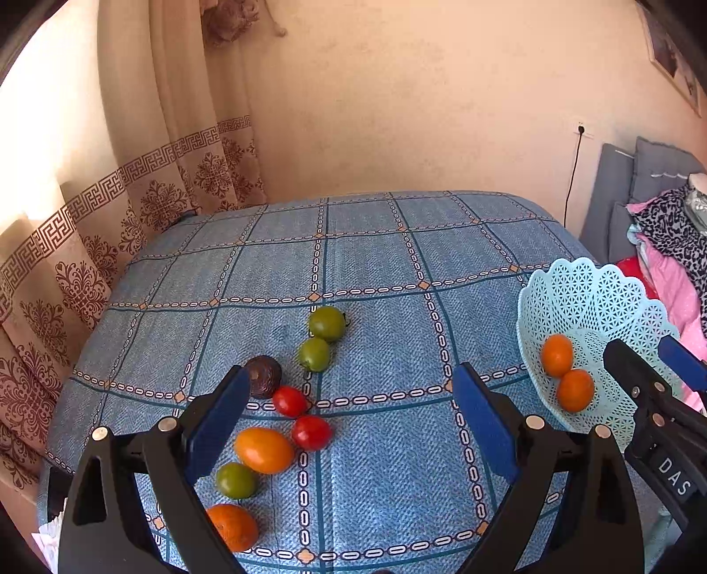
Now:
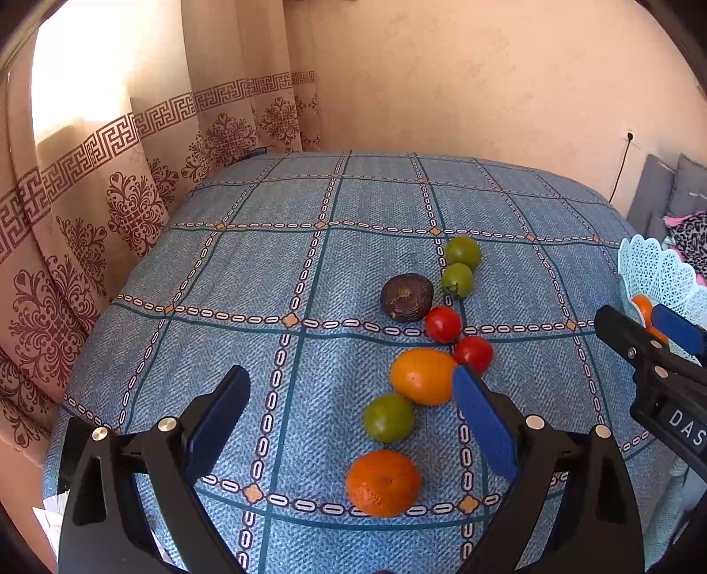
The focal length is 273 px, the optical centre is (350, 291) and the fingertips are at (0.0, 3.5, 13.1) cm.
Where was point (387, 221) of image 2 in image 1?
[270, 292]
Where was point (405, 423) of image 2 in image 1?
[246, 485]
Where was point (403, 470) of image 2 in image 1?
[232, 520]
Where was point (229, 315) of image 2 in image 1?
[143, 390]
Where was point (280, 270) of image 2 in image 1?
[179, 350]
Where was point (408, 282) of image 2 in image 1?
[257, 365]
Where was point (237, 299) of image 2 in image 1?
[149, 376]
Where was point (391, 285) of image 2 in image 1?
[248, 367]
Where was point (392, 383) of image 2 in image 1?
[238, 454]
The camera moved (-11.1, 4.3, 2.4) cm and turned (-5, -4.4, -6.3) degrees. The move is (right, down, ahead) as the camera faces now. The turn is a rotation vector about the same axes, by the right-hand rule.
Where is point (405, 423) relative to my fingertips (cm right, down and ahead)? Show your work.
In image 1: (246, 485)
Lens distortion: too large to triangulate
Depth ~ 13.8 cm
Right of the camera ~ 3.1 cm
Down from the camera ~ 7.4 cm
From the fingertips = (right, down, depth) - fingertips = (3.1, 7.4, 13.8) - (0.0, 3.5, 13.1) = (3.1, 3.9, 0.7) cm
Between the fingers? no
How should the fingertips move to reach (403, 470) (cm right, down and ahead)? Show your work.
In image 1: (232, 520)
Lens distortion: too large to triangulate
Depth ~ 11.3 cm
Right of the camera ~ 2.6 cm
Down from the camera ~ 8.9 cm
From the fingertips = (right, down, depth) - fingertips = (2.6, 8.9, 11.3) - (0.0, 3.5, 13.1) = (2.6, 5.4, -1.8) cm
Between the fingers? no
